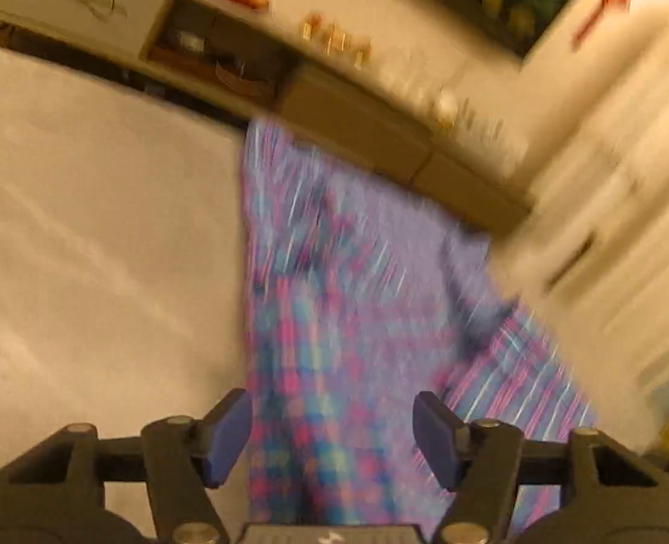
<question>Tell me the distance from the viewpoint to the long low cabinet at <232, 43>.</question>
<answer>1.6 meters.</answer>
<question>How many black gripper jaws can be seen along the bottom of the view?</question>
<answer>Two gripper jaws</answer>
<question>Measure how far the long low cabinet at <232, 43> and the spot at <26, 225> are from each other.</question>
<answer>1.6 meters.</answer>
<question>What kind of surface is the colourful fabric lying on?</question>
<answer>It is lying on a smooth, pale beige floor.</answer>
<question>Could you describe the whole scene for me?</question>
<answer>A black two-jawed gripper is in front of a crumpled piece of checked and striped fabric in blue, purple and pink, spread over a pale floor. Behind it is a long, low wooden cabinet with small ornaments on top. The picture is tilted and rather blurry.</answer>
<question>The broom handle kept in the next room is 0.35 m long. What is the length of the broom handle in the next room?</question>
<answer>0.35 m</answer>
